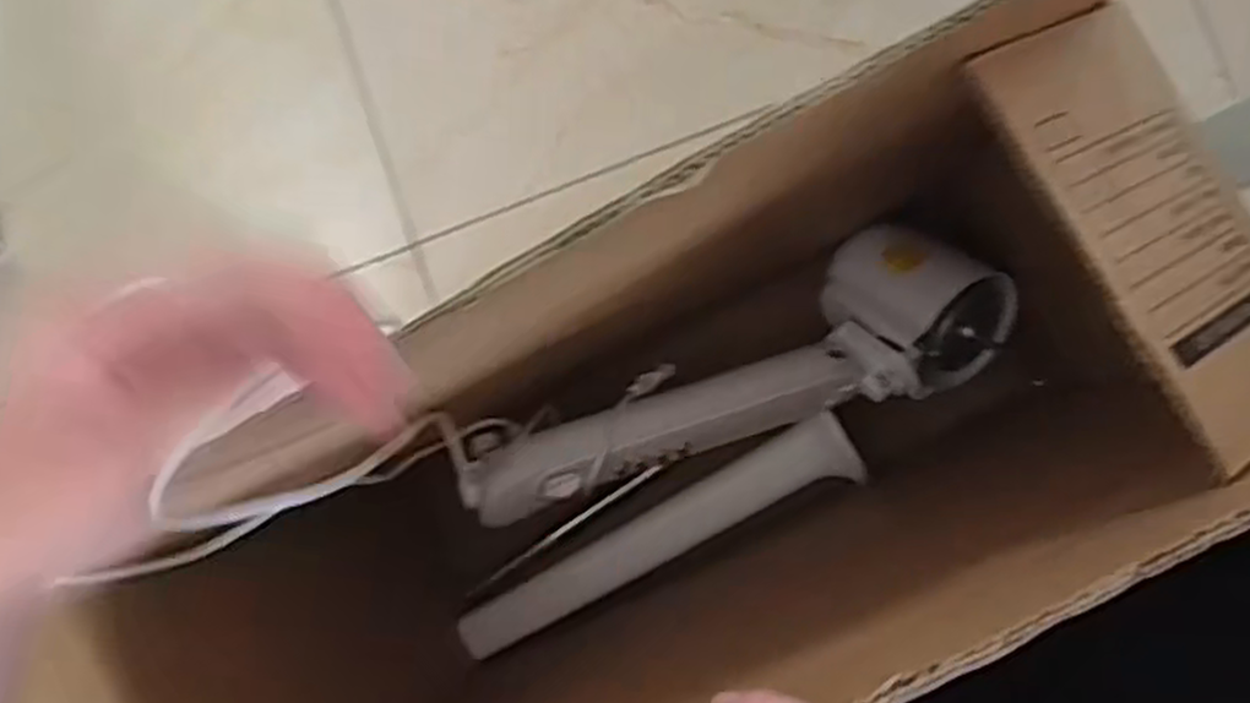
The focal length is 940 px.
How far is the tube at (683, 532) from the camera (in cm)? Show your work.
Edges: (458, 626), (853, 443)
True span: about 40.2 cm
Span in pixels = sqrt((853 - 458)^2 + (626 - 443)^2) = 435 px
Distance = focal length * true span / span in pixels = 940 * 40.2 / 435 = 86.9 cm
